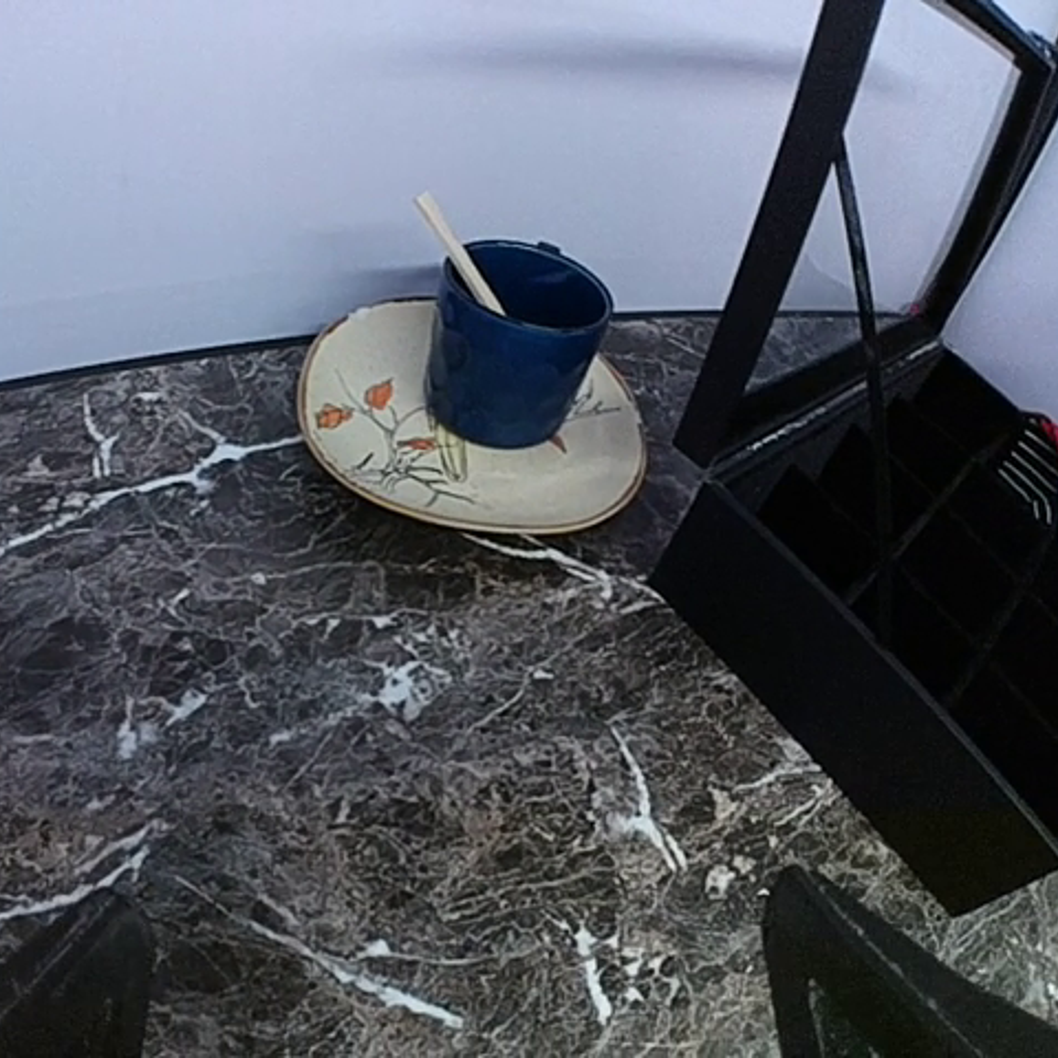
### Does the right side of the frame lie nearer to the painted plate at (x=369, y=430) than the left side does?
No.

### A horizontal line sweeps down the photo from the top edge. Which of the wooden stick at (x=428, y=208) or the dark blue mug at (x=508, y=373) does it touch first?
The wooden stick.

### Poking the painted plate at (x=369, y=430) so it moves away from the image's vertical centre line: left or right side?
Right.

